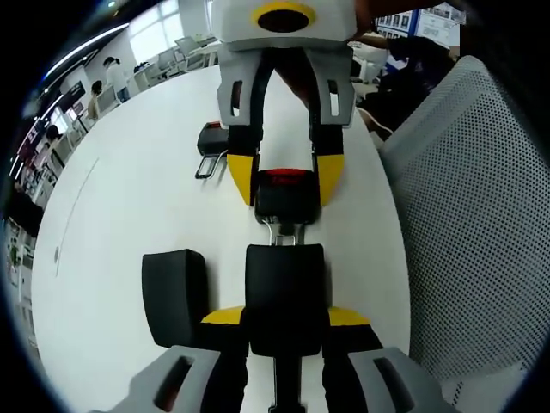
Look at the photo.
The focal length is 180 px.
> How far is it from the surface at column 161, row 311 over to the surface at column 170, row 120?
31.1 cm.
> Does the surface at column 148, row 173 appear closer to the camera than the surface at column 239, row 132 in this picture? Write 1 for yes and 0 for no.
0
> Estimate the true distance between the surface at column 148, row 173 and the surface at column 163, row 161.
2.8 cm.
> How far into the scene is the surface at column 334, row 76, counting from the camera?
9.5 cm.
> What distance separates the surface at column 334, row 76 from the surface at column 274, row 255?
13.1 cm.
